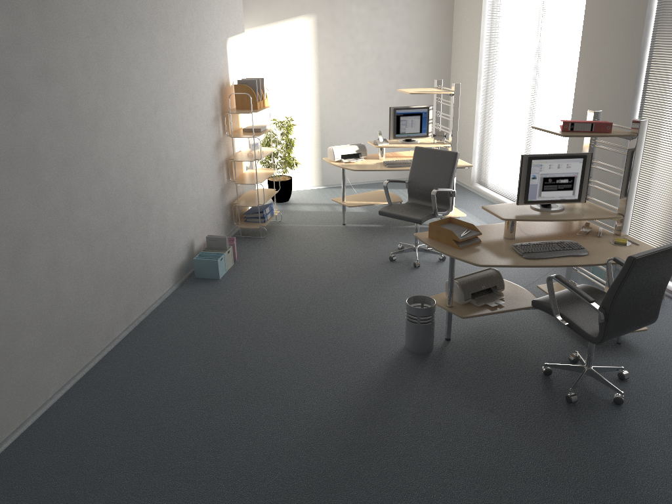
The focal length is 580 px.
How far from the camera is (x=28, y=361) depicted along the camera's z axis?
3506 millimetres

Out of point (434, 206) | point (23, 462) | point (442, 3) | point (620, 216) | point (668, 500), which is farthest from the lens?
point (442, 3)

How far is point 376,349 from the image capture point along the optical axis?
13.9ft

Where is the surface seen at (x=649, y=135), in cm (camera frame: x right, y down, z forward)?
(272, -101, 505)

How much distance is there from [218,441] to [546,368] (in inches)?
85.0

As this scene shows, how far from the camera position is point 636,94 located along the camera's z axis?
5.09 meters

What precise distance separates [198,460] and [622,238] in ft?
10.6

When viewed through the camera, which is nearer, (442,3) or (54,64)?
(54,64)

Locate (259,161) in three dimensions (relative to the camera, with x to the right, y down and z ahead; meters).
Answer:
(-1.06, -1.25, 8.06)

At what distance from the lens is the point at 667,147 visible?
489 centimetres

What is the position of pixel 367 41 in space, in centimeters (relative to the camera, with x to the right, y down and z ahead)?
(42, -286, 788)

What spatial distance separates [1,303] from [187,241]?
7.67 ft

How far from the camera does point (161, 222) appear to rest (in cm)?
501

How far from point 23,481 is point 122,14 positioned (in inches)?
125

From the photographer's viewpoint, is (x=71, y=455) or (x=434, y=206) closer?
(x=71, y=455)

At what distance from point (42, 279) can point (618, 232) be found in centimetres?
394

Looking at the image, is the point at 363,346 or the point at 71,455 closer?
the point at 71,455

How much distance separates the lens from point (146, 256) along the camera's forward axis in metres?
4.80

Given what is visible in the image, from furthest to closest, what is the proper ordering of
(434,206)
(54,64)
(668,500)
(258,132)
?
(258,132) > (434,206) > (54,64) > (668,500)

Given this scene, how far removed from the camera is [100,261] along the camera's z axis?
4.18 metres

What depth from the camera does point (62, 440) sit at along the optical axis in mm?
3377

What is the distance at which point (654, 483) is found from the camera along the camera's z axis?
2.97 metres

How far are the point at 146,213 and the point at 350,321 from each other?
188 centimetres
